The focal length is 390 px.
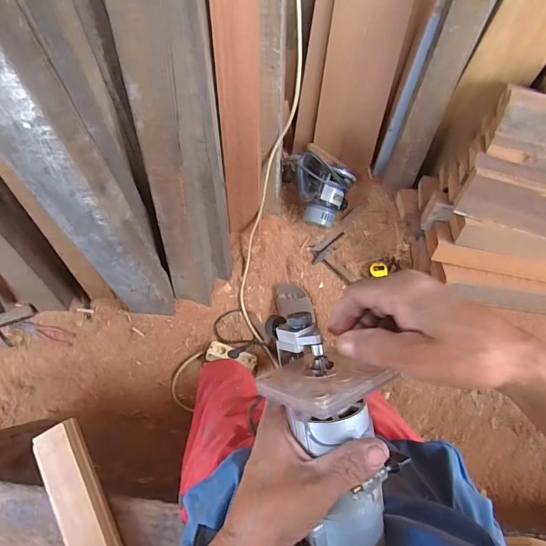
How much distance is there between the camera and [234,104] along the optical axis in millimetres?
1023

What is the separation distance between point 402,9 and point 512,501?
1.43 m

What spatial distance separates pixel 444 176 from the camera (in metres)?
1.24

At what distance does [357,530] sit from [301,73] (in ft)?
4.22

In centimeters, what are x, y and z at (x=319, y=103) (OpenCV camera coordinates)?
(15.7, -57.8, 131.7)

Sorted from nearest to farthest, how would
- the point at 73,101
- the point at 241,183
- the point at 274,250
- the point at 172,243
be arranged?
1. the point at 73,101
2. the point at 172,243
3. the point at 241,183
4. the point at 274,250

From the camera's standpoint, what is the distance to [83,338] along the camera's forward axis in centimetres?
127.3

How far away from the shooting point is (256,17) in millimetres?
903

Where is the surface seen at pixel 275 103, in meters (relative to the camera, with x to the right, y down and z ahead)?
(0.006, -0.470, 1.073)

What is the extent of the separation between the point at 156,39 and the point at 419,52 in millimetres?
741

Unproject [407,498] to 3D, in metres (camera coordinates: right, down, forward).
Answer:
(0.139, 0.233, 0.397)

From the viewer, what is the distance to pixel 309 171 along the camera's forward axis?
1.20m

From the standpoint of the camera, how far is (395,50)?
1.17 metres

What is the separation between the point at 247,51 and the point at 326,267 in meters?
0.68

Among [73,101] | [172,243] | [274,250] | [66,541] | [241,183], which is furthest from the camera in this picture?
[274,250]

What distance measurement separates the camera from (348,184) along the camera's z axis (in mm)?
1308

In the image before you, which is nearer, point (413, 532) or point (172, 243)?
point (413, 532)

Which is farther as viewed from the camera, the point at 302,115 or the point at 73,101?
the point at 302,115

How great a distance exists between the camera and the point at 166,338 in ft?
4.20

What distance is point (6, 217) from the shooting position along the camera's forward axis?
1.01 metres

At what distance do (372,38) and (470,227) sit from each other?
626 mm

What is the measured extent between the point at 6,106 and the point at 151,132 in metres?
0.29
